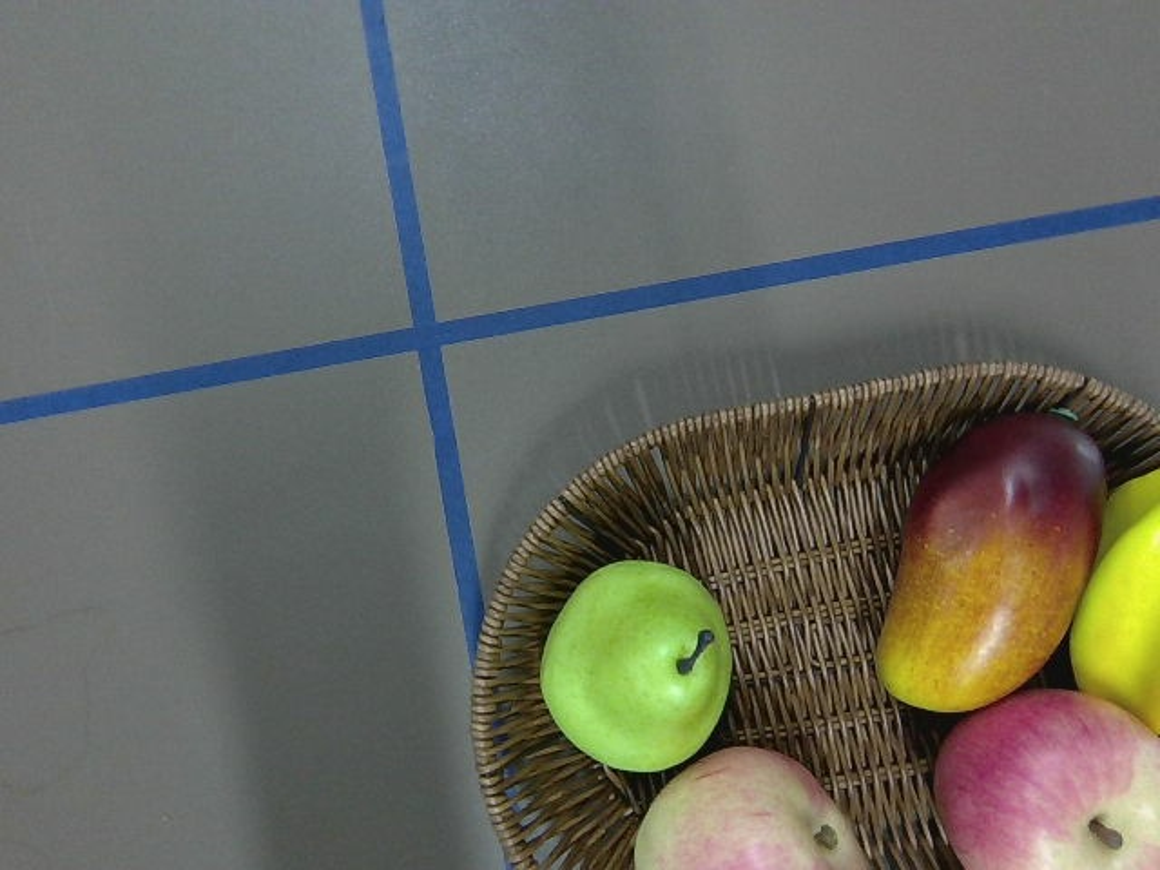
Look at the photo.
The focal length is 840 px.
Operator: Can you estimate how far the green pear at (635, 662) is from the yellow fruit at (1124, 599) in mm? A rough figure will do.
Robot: Just about 176 millimeters.
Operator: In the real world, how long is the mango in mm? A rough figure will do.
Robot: 113 millimeters, roughly.
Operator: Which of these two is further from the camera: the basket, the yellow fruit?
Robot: The basket is deeper.
